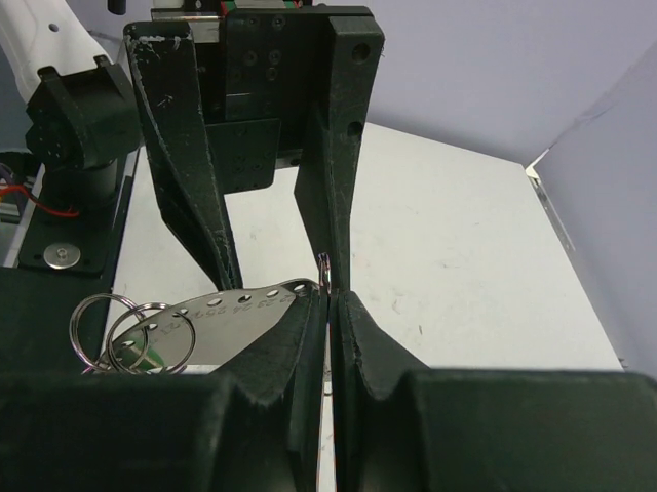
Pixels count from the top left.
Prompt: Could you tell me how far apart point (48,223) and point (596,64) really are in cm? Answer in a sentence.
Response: That's roughly 84 centimetres.

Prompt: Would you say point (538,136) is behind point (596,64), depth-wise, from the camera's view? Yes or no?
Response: yes

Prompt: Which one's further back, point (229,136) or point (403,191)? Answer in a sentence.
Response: Point (403,191) sits farther back.

